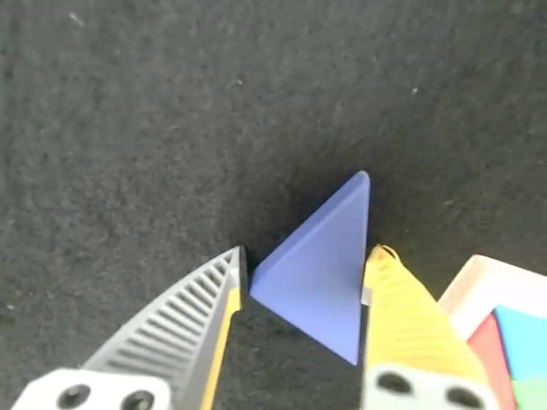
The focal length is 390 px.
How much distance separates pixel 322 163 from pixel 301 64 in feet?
0.076

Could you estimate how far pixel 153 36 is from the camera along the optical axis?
0.081 m

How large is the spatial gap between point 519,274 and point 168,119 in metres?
0.101

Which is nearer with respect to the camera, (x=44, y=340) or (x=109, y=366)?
(x=109, y=366)

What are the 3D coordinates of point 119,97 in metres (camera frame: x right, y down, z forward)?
(-0.032, -0.023, 0.086)

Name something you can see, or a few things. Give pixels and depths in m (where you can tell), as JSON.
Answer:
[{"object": "purple triangle", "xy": [320, 278]}, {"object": "wooden tray", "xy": [479, 285], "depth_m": 0.109}]

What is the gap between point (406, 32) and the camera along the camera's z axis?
0.262 ft

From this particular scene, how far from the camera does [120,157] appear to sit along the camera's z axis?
0.304 feet

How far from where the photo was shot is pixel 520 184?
9.5cm

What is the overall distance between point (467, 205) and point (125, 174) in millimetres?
85

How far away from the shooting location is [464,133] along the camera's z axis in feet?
0.293

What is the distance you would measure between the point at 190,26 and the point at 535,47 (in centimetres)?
7.2

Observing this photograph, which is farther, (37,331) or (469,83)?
(37,331)

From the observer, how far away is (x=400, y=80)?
0.276 feet

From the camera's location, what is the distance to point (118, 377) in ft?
0.238

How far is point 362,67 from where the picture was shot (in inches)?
3.27

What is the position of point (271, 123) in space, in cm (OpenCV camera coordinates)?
(0.2, -1.8, 8.9)
